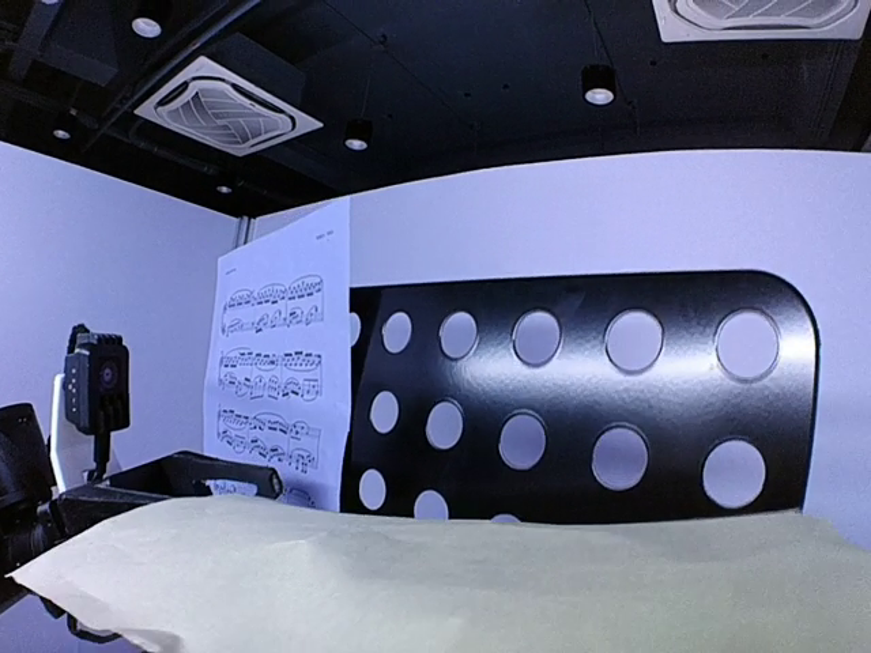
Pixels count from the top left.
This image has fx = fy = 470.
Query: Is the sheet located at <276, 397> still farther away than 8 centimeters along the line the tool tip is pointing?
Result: Yep.
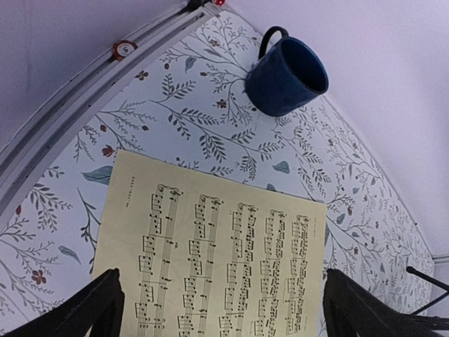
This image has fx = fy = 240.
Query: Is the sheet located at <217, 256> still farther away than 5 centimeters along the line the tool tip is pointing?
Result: Yep.
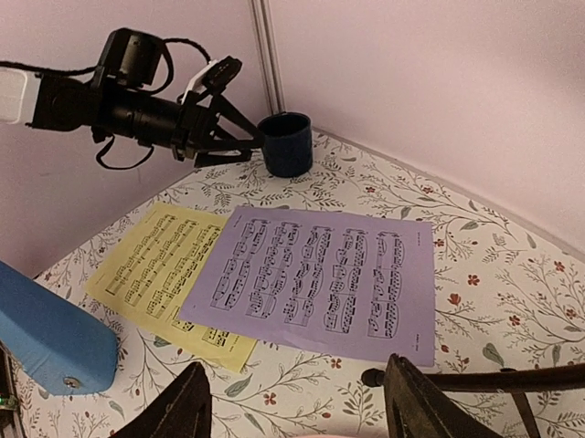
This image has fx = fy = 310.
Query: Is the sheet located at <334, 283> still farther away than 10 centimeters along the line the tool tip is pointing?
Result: Yep.
